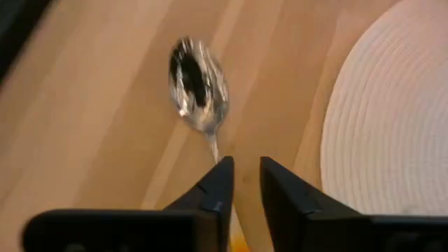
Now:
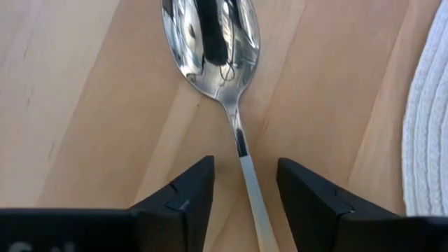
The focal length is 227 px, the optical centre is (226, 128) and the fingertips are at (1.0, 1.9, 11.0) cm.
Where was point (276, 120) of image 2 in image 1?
[239, 145]
